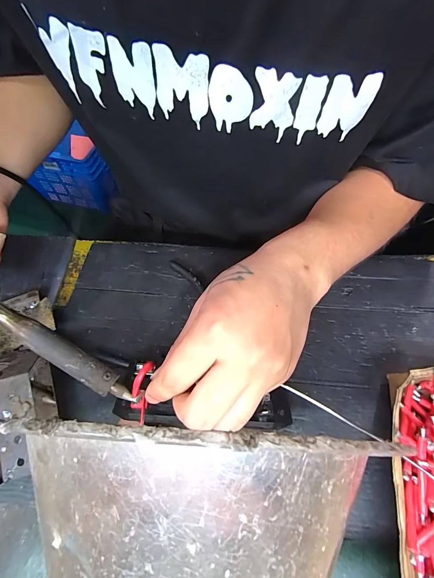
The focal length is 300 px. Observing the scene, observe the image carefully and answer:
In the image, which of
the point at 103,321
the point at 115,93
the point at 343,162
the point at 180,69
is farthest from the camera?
the point at 103,321

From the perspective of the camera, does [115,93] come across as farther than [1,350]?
No

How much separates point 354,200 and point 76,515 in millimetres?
286

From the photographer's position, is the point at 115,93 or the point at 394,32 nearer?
the point at 394,32

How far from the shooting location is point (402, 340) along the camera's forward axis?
0.295 m

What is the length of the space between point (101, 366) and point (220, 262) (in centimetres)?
17.5

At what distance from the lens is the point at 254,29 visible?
17.9cm

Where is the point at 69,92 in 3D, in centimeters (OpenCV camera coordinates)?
(-13.1, -17.5, 26.2)

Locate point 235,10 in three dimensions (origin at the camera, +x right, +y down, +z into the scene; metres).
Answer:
(0.011, -0.163, 0.174)

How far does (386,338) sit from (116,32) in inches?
13.35

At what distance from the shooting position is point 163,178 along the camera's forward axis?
1.090 ft

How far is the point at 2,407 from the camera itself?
0.667ft

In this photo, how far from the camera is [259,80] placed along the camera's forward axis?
0.204 m

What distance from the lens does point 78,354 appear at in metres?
0.228

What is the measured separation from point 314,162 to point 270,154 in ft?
0.137

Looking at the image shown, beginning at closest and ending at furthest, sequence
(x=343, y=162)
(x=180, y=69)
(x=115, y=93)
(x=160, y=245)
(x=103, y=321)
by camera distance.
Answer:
(x=180, y=69) < (x=115, y=93) < (x=343, y=162) < (x=103, y=321) < (x=160, y=245)

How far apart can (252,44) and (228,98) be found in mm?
39

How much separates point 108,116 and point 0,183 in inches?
5.01

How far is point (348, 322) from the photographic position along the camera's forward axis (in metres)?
0.304

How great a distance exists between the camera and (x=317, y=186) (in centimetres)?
30.1

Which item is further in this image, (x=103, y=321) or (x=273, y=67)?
(x=103, y=321)

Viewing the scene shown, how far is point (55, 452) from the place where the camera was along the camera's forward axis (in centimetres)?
11.2

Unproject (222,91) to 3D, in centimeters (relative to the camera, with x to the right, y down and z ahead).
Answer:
(0.4, -14.6, 21.9)
